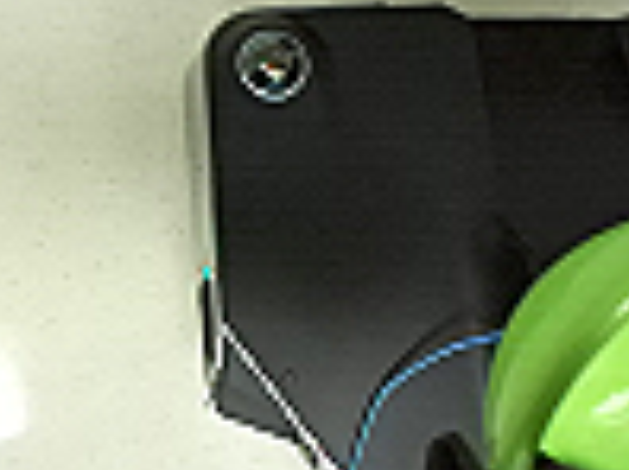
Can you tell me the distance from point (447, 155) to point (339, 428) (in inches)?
8.69

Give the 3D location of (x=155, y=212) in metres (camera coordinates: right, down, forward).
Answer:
(-0.191, -0.028, 0.726)

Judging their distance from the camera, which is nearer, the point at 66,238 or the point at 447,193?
the point at 447,193

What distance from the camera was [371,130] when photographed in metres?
0.45

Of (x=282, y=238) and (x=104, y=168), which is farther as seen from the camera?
(x=104, y=168)

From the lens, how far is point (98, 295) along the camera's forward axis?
718 millimetres

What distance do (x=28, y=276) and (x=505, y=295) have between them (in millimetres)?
557

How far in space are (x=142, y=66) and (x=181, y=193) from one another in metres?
0.17

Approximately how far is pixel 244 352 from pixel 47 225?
417 mm

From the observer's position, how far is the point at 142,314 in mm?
719

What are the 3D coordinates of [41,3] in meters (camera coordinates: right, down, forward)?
(-0.331, -0.285, 0.732)

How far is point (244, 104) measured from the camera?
1.462ft

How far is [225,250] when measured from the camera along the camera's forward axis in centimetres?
42.9

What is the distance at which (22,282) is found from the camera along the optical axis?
716mm

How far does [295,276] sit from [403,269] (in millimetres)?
80

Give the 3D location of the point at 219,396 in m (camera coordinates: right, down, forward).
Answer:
(-0.071, 0.123, 0.455)

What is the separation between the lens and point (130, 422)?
71.4 centimetres

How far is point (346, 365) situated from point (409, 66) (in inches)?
9.50

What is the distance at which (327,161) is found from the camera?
1.458 ft

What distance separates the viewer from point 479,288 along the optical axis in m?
0.43

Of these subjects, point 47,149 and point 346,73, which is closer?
point 346,73
